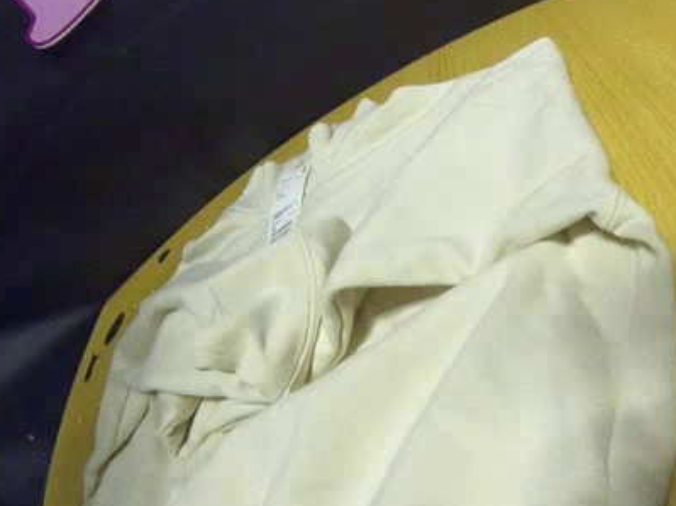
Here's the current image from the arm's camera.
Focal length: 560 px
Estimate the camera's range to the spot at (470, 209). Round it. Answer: 27 cm
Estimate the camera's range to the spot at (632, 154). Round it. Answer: 24 cm
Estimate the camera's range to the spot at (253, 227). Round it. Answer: 53 cm
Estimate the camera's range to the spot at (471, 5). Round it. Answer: 54 cm
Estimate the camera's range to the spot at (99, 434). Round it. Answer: 47 cm
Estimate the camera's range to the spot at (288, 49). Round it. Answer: 57 cm
